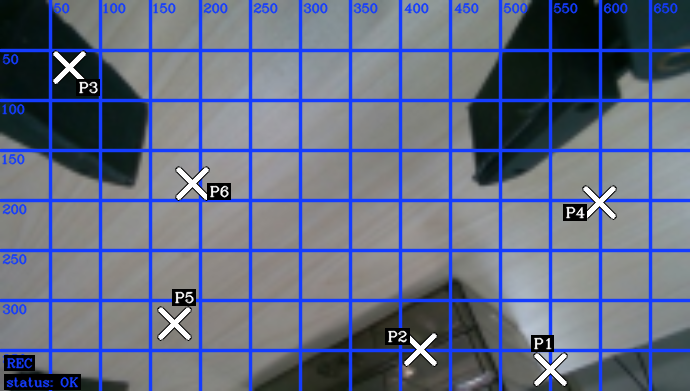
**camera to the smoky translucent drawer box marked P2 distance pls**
approx. 9.7 inches

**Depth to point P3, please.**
approx. 2.7 inches

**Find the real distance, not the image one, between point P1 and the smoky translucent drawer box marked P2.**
approx. 9.8 inches

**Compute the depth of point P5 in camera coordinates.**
approx. 9.9 inches

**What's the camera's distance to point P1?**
approx. 15.6 inches

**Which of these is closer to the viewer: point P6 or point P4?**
point P6

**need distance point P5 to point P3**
approx. 8.9 inches

